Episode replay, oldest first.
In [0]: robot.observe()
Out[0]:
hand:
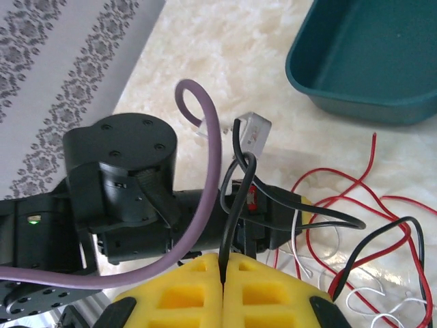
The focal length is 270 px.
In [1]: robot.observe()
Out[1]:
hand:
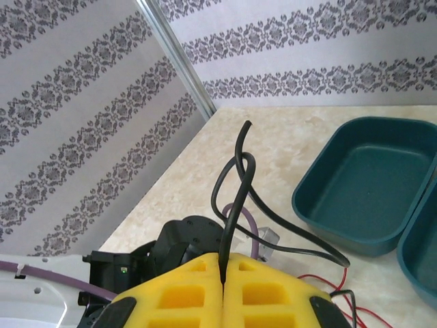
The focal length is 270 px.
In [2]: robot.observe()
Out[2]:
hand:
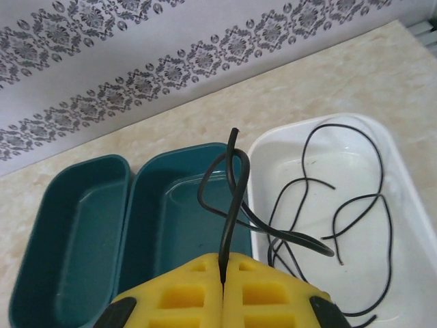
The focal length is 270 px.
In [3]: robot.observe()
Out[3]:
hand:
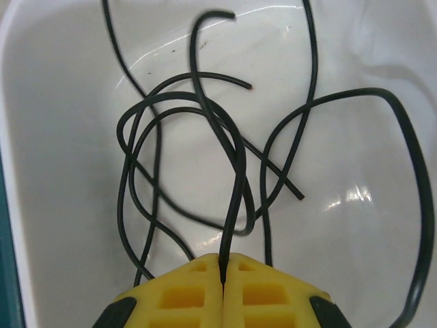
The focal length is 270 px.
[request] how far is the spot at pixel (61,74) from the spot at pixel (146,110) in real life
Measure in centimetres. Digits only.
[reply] 4.7
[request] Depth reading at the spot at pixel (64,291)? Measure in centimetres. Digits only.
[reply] 11.5
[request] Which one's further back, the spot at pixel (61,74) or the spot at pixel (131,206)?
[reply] spot at pixel (131,206)
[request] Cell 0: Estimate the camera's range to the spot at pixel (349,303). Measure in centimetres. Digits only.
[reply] 24.6
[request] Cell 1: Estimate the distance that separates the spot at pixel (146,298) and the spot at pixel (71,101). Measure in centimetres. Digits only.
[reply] 69.5
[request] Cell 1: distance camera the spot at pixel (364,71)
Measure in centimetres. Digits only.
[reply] 55.4
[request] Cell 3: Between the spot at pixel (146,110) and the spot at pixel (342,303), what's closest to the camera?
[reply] spot at pixel (342,303)
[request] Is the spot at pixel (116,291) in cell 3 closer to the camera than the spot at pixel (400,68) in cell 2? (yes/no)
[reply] Yes.
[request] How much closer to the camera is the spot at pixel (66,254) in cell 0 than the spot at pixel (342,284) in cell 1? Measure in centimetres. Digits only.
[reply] 19.5
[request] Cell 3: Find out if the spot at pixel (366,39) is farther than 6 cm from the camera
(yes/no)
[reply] Yes.
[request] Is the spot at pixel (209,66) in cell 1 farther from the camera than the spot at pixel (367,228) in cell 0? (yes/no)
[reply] Yes.
